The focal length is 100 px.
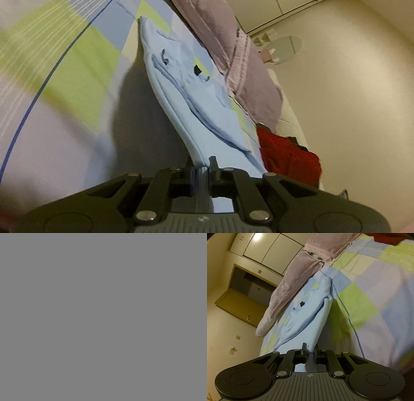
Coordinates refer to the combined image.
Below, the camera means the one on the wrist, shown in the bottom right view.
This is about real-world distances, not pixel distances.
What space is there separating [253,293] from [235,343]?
2371mm

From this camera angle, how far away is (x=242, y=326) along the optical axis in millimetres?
1857

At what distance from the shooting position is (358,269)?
0.947 feet

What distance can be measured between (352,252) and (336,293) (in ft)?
0.981

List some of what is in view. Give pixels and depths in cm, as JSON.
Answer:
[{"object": "mauve quilt", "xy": [291, 275], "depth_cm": 77.7}]

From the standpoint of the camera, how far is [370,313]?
18.2 cm

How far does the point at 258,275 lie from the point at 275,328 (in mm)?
1851

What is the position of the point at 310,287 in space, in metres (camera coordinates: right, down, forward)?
(0.018, -0.245, 0.646)

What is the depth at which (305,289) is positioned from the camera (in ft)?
2.352

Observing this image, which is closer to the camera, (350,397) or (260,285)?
(350,397)

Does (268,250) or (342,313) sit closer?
(342,313)

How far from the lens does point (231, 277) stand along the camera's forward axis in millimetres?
1941

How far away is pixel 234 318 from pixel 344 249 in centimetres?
242.0

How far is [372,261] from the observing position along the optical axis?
23.4cm

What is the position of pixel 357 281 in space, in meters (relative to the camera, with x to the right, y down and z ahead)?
(0.164, -0.135, 0.269)

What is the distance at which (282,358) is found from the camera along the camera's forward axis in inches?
3.23

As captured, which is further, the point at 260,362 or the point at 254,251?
the point at 254,251

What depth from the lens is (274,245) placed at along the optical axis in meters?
1.581
